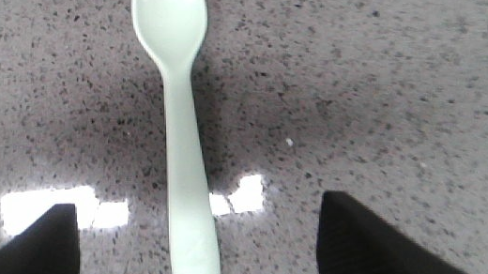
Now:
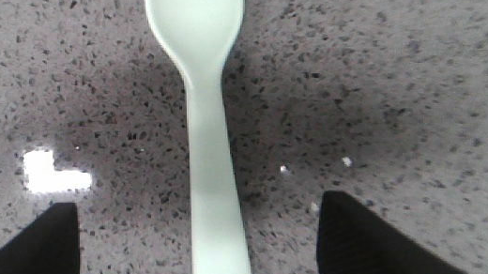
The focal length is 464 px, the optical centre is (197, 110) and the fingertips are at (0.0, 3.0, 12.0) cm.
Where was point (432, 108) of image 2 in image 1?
[352, 99]
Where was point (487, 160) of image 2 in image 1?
[397, 141]
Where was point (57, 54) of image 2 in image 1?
[63, 57]
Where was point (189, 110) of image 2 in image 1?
[166, 99]
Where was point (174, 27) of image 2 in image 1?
[154, 34]
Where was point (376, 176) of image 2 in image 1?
[312, 153]
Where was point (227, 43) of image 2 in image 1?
[194, 47]
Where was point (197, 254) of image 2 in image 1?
[172, 217]
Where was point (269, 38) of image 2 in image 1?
[228, 45]
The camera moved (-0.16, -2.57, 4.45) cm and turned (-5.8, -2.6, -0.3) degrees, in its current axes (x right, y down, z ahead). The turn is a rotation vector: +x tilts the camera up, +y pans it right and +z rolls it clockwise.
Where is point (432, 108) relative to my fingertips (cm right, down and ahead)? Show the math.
In image 1: (352, 99)
Lens distortion: small
With the camera's turn undone = (352, 99) rotated by (5.8, 2.6, 0.3) degrees = (377, 52)
Shift in y = 52 - 108 = -56 px
Pixels from centre = 52 - 110 = -58 px
Depth = (focal length × move down - pixels from centre × move ahead) / shift = (464 × (-2.57) - (-58) × 4.45) / (-56) = (-1192.48 - (-258.1)) / (-56) = -934.38 / (-56) = 16.7 cm
Right of the camera = (x - centre x) × depth / focal length = (432 - 197) × 16.7 / 464 = 8.5 cm
Down from the camera = (y - centre y) × depth / focal length = (108 - 110) × 16.7 / 464 = -0.1 cm
Offset = (right, down, depth) - fingertips = (8.5, -0.1, 16.7) - (0.0, 3.0, 12.0) = (8.5, -3.1, 4.7) cm
Between the fingers? no
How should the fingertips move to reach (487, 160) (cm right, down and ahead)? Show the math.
In image 1: (397, 141)
Lens distortion: small
With the camera's turn undone = (397, 141) rotated by (5.8, 2.6, 0.3) degrees = (422, 95)
Shift in x = 422 - 487 = -65 px
Pixels from centre = 422 - 197 = 225 px
Depth = (focal length × move right - pixels from centre × move ahead) / shift = (464 × (-0.16) - 225 × 4.45) / (-65) = (-74.24 - 1001.25) / (-65) = -1075.49 / (-65) = 16.5 cm
Right of the camera = (x - centre x) × depth / focal length = (487 - 197) × 16.5 / 464 = 10.3 cm
Down from the camera = (y - centre y) × depth / focal length = (160 - 110) × 16.5 / 464 = 1.8 cm
Offset = (right, down, depth) - fingertips = (10.3, 1.8, 16.5) - (0.0, 3.0, 12.0) = (10.3, -1.2, 4.5) cm
Between the fingers? no
